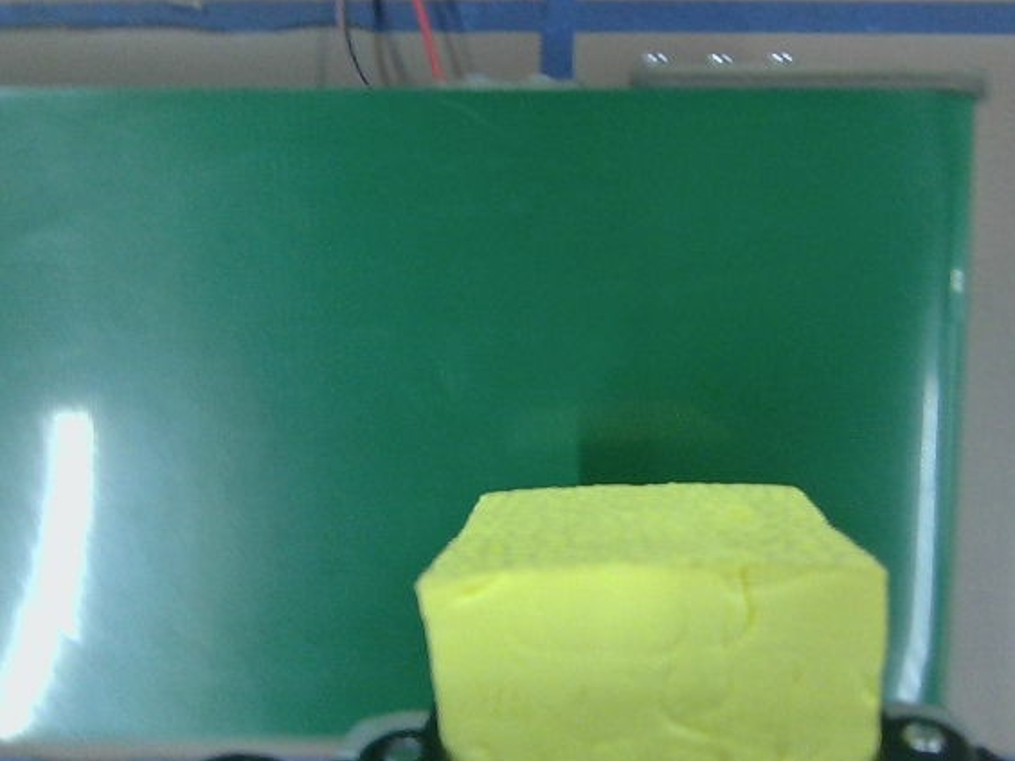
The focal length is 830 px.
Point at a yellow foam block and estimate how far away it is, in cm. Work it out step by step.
Location: (634, 635)
Edges: (427, 635), (884, 635)
Size in pixels = 884 - 427 = 457 px
Actual size ≈ 5.9 cm
Distance = focal length * actual size / size in pixels = 830 * 5.9 / 457 = 10.7 cm
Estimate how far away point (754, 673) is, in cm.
10.7
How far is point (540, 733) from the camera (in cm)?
10.9
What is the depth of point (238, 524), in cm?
18.7
